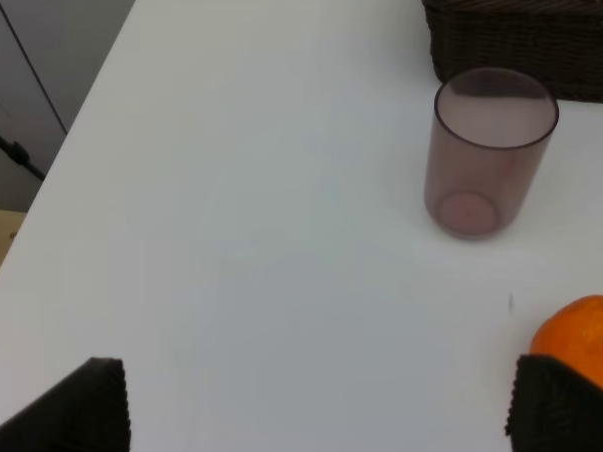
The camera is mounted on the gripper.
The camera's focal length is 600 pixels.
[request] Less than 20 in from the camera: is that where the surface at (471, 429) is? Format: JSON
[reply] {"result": true}
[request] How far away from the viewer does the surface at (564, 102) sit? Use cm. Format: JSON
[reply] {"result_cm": 48.4}
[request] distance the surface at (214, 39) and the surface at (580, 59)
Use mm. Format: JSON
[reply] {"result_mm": 301}
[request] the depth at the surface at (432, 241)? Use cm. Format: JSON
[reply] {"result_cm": 41.6}
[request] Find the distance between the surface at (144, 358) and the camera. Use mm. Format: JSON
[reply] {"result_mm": 374}
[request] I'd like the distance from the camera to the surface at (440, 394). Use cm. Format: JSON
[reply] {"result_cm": 35.7}
